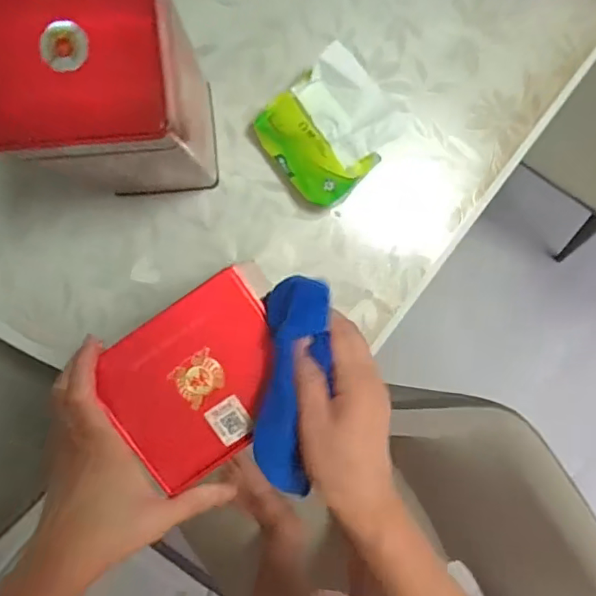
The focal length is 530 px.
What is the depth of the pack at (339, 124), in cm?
58.6
